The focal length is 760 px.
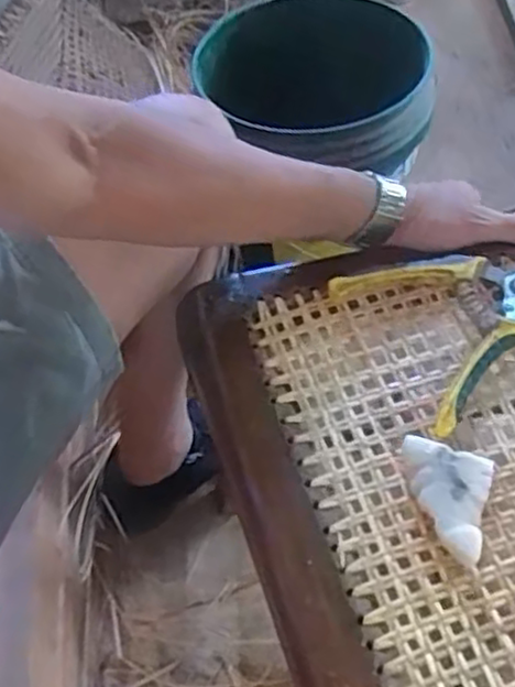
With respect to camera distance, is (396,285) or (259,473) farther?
(396,285)

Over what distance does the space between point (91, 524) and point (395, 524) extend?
473 millimetres

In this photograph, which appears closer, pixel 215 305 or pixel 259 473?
pixel 259 473

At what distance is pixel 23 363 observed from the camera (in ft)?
1.81

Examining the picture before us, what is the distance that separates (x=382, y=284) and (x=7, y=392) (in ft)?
0.93

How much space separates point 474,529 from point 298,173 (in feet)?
0.85

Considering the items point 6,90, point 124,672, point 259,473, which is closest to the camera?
point 6,90

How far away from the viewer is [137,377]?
681 millimetres

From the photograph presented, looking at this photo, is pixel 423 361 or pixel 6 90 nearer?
pixel 6 90

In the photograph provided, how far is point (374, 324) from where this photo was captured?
55.1 cm

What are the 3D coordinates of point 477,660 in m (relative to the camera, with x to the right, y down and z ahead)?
(0.126, 0.181, 0.436)

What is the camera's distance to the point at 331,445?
20.00 inches

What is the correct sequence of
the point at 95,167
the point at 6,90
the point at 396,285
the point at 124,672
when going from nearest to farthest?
the point at 6,90, the point at 95,167, the point at 396,285, the point at 124,672

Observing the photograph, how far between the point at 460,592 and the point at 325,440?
12.6 centimetres

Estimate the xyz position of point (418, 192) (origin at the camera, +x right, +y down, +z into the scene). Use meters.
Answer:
(0.125, -0.118, 0.585)

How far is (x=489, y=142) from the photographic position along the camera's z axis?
4.213ft

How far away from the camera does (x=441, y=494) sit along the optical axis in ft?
1.52

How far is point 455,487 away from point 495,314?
0.14 metres

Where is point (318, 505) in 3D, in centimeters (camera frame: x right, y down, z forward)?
(3.9, 10.3, 48.6)

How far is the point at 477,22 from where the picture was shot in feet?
4.66

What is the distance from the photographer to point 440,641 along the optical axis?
0.44 metres

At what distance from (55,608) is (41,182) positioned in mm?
515

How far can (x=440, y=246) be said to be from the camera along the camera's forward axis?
576mm
